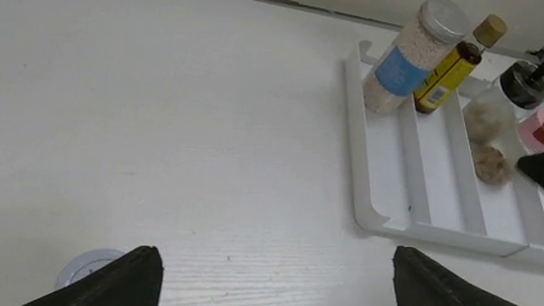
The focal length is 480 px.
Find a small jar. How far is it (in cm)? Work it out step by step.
Position in the image: (437, 27)
Opposite edges: (372, 109), (456, 3)
Size in pixels = √((456 − 372)² + (109 − 3)²) = 135 px
True size ≈ 15.5 cm
Depth = focal length × true size ÷ size in pixels = 480 × 15.5 ÷ 135 = 55.1 cm
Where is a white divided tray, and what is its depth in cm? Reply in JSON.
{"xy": [419, 189], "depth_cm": 57.6}
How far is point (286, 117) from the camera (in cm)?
56.4
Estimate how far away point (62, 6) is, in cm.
50.6
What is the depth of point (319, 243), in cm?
50.3
